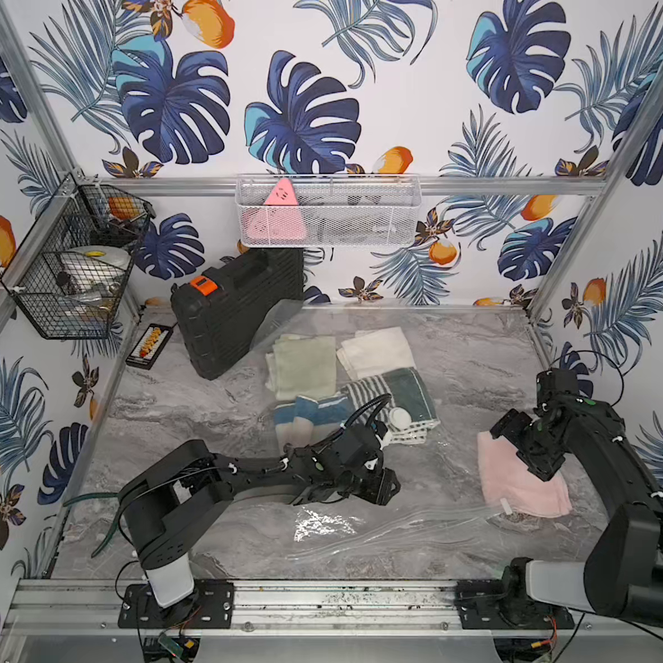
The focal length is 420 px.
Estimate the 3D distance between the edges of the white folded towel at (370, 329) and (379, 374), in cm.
13.9
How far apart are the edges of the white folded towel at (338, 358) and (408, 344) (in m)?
0.192
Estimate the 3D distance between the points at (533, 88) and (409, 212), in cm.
31.9
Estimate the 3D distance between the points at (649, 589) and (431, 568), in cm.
42.9
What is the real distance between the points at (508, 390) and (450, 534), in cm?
41.0
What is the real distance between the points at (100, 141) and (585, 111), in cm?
99.7
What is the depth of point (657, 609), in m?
0.424
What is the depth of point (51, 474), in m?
0.886
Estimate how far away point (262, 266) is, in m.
0.987
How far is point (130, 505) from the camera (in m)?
0.478
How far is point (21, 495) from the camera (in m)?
0.786
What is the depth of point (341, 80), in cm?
79.5
